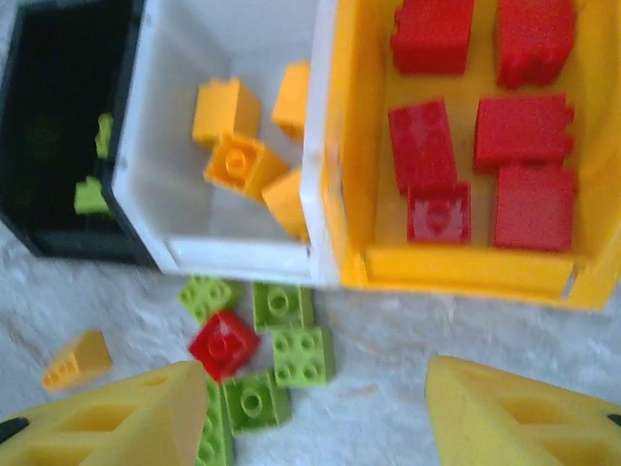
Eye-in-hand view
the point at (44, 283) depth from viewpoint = 324 millimetres
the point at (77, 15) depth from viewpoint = 259 millimetres
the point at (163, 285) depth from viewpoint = 282 millimetres
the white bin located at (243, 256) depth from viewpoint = 218 millimetres
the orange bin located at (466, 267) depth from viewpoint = 176 millimetres
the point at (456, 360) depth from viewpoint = 87 millimetres
